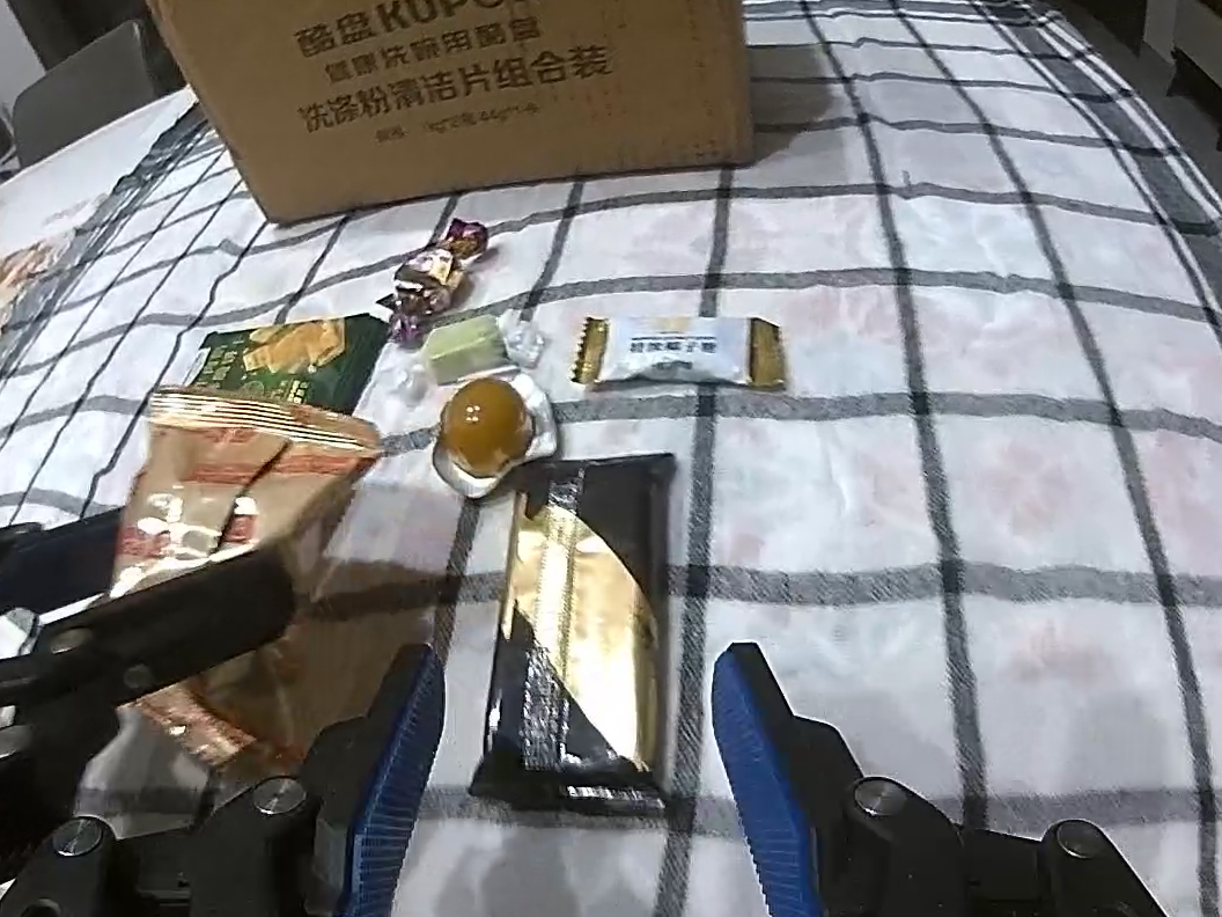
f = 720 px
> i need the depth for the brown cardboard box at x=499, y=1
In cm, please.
21.1cm.
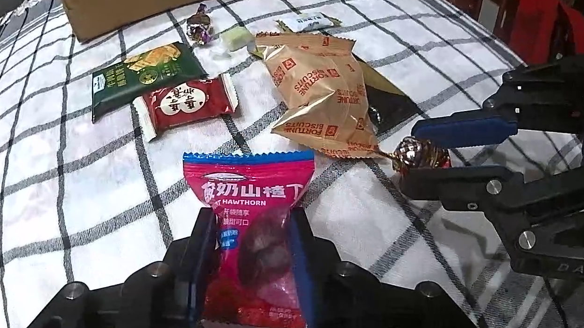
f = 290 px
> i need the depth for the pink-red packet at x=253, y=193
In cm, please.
11.0cm.
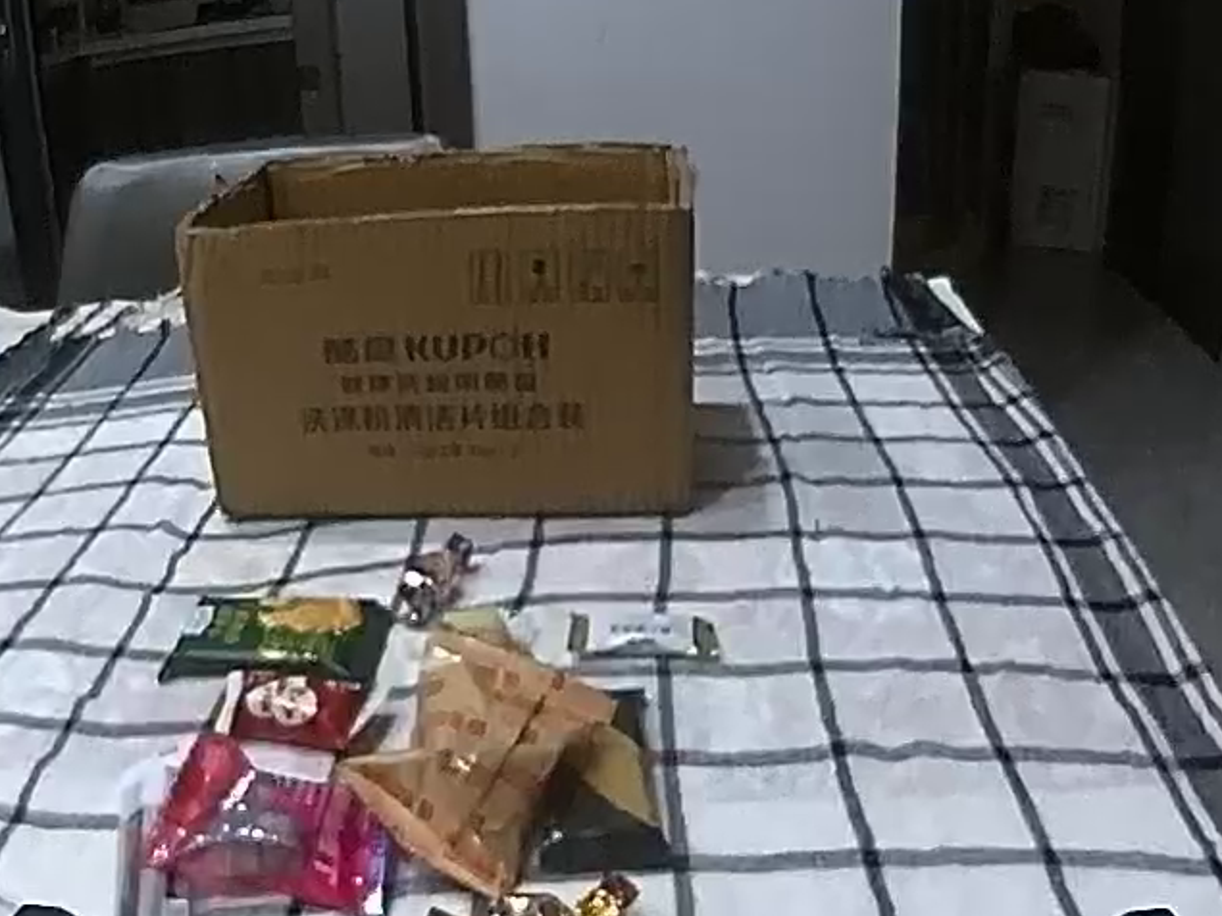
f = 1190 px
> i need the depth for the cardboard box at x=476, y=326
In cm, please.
51.4cm.
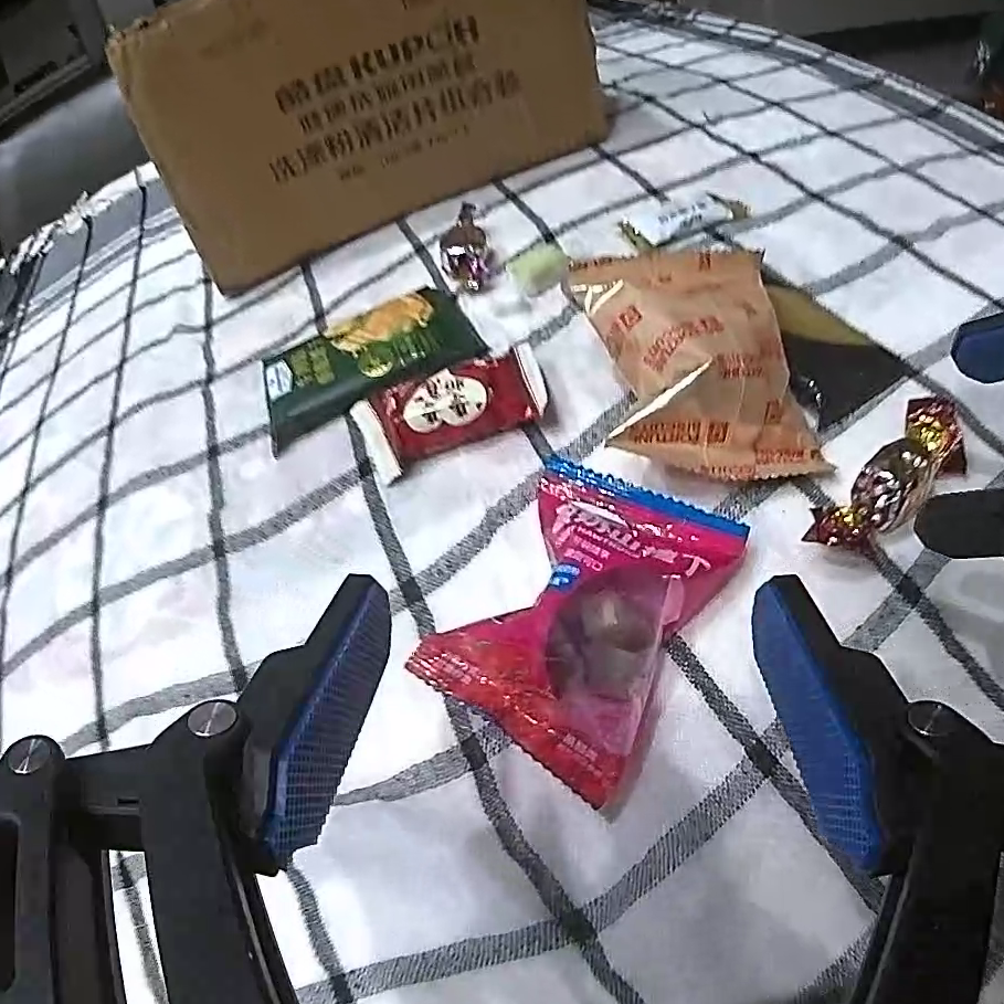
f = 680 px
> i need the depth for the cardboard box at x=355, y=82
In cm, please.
28.3cm.
